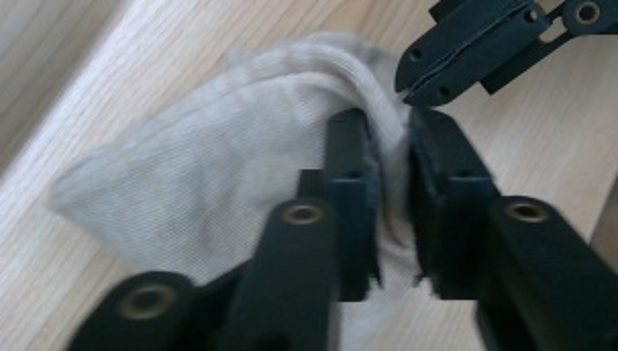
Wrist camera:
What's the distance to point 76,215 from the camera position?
11.6 cm.
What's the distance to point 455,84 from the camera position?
10.7 cm.
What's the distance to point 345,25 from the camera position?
14.2 cm.
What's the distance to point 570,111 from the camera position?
15.8 cm.
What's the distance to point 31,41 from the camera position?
12.5 cm.
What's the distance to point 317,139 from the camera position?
11.7 cm.
